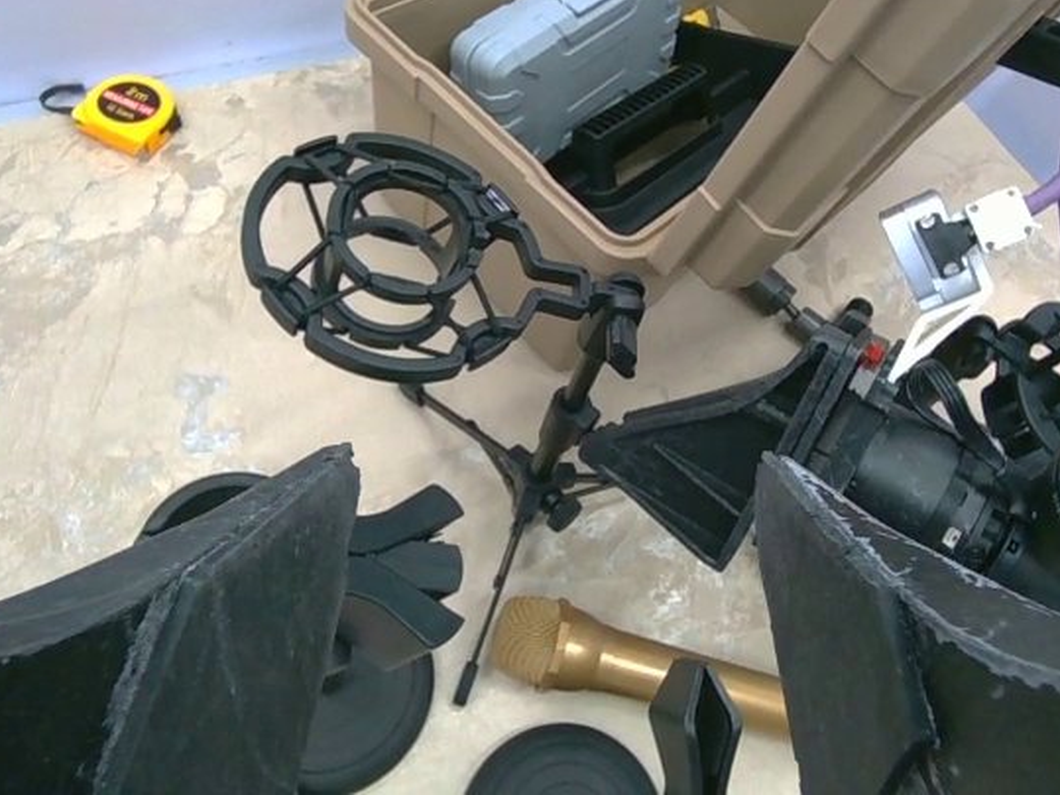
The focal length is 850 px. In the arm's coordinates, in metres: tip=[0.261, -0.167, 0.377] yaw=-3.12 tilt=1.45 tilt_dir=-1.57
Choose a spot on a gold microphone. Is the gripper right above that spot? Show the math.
Gold microphone: pixel (557, 648)
Going straight down, the gripper lands at: (439, 760)
Error right in the image ≈ 0.054 m
Error up in the image ≈ 0.049 m
Image right, in the arm's axes = (cos(yaw), sin(yaw)) = (cos(-3.12), sin(-3.12)) = (-1.000, -0.022)
Image up, in the arm's axes = (-sin(yaw), cos(yaw)) = (0.022, -1.000)
Move = error right × image right + error up × image up = 0.054 × (-1.000, -0.022) + 0.049 × (0.022, -1.000) = (-0.053, -0.050) m
Goal = tip + move = (0.261, -0.167) + (-0.053, -0.050) = (0.208, -0.217) m
Length of the move = √((-0.053)² + (-0.050)²) = 0.073 m
Lined up (within 0.02 m)? 0.073 ≥ 0.02, so no
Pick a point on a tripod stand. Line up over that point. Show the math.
Tripod stand: pixel (545, 485)
Going straight down, the gripper lands at: (439, 760)
Error right in the image ≈ 0.040 m
Error up in the image ≈ 0.126 m
Image right, in the arm's axes = (cos(yaw), sin(yaw)) = (cos(-3.12), sin(-3.12)) = (-1.000, -0.022)
Image up, in the arm's axes = (-sin(yaw), cos(yaw)) = (0.022, -1.000)
Move = error right × image right + error up × image up = 0.040 × (-1.000, -0.022) + 0.126 × (0.022, -1.000) = (-0.037, -0.127) m
Goal = tip + move = (0.261, -0.167) + (-0.037, -0.127) = (0.224, -0.294) m
Length of the move = √((-0.037)² + (-0.127)²) = 0.132 m
Lined up to begin with (within 0.02 m)? 0.132 ≥ 0.02, so no
